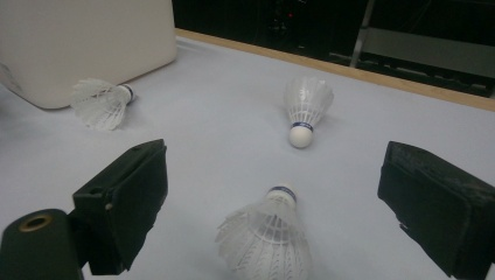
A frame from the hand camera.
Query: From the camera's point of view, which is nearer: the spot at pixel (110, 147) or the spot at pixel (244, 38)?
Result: spot at pixel (110, 147)
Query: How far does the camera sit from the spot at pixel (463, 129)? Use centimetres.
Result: 33.2
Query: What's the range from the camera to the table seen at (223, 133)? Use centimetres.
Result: 31.9
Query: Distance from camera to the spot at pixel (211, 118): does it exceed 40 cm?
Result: No.
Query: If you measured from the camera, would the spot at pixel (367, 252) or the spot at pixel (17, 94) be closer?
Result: spot at pixel (367, 252)
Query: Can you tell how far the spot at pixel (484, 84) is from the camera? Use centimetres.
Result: 167.5
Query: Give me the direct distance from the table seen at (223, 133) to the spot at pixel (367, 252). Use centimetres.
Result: 19.8
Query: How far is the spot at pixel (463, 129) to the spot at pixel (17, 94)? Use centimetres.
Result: 62.8
